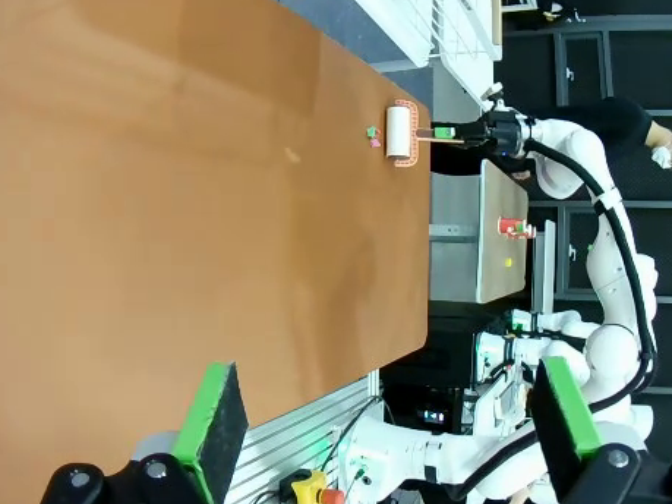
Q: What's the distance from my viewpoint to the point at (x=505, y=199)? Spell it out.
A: Eight feet.
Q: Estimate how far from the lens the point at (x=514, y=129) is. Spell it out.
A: Three feet.
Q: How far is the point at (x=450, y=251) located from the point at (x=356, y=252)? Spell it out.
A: Five feet.
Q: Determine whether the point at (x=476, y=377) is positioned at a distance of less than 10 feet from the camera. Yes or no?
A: Yes.
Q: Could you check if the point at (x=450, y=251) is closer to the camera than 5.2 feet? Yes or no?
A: No.
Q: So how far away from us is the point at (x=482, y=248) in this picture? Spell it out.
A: Seven feet.
